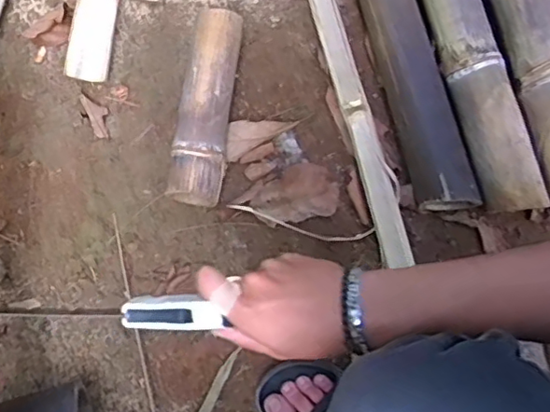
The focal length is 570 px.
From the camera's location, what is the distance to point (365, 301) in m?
0.440

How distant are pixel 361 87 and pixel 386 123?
0.059 meters

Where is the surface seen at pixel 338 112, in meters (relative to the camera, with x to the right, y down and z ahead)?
(0.079, -0.128, 0.782)

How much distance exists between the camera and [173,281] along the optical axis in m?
0.709

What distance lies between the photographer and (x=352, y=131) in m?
0.776

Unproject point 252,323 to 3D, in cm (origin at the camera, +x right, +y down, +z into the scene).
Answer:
(-2.1, 8.6, 45.3)

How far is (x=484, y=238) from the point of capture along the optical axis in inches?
30.95

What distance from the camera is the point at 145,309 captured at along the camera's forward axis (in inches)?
17.95

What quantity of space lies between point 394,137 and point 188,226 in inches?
11.44

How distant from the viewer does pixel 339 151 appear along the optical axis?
0.783 metres

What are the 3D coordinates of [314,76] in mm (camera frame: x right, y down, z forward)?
(49, -179, 790)

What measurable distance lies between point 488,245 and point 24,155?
0.593 metres

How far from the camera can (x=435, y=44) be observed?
2.579 feet

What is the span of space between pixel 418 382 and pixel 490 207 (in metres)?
0.490

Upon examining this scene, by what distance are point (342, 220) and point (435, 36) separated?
27.2 centimetres

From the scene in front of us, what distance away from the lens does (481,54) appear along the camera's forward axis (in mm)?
756

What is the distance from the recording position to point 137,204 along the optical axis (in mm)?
711

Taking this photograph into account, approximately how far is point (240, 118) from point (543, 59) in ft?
1.231
